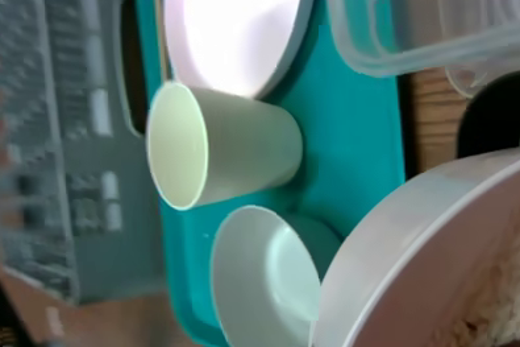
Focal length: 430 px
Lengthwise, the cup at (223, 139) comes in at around 0.103 m.
